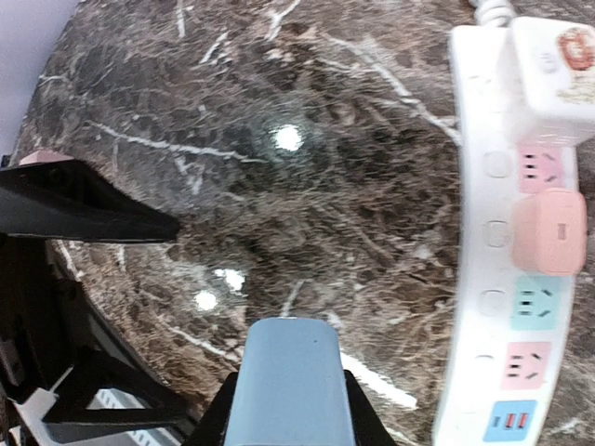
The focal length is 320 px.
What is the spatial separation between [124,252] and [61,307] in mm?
177

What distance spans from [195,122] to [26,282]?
0.681 ft

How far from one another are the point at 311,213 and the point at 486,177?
125 millimetres

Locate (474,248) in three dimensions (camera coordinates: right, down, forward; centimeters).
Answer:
(11.0, 1.5, 16.7)

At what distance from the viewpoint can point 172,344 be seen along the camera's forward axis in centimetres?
28.1

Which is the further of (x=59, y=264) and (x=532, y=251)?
(x=59, y=264)

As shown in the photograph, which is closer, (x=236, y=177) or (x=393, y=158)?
(x=393, y=158)

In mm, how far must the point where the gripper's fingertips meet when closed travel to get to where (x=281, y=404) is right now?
39

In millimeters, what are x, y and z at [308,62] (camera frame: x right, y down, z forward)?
(16, -133, 240)

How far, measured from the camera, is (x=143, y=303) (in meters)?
0.296

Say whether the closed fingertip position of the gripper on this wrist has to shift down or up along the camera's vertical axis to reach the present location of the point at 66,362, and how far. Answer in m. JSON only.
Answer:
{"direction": "down", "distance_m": 0.029}

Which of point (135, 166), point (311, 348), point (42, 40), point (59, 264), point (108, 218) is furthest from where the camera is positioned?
point (42, 40)

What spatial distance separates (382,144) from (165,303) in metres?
0.239

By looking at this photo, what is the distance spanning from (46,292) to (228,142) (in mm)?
186

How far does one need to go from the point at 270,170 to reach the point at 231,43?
138 millimetres

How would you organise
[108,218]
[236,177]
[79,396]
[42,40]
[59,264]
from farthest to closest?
[42,40] > [59,264] > [236,177] > [79,396] > [108,218]

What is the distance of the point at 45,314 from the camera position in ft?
0.421

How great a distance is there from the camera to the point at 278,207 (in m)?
0.245

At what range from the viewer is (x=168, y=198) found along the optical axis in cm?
28.6

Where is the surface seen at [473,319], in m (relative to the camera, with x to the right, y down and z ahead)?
(0.112, 0.058, 0.165)

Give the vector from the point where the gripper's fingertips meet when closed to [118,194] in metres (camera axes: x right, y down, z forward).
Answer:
(-0.071, -0.064, 0.026)

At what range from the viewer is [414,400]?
20.2cm

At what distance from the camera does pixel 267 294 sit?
0.247 m

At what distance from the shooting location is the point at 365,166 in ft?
0.729

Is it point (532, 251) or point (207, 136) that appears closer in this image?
point (532, 251)

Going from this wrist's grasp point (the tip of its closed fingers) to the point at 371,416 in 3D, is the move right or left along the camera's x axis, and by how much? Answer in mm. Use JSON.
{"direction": "right", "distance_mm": 20}

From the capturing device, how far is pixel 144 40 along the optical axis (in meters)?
0.316
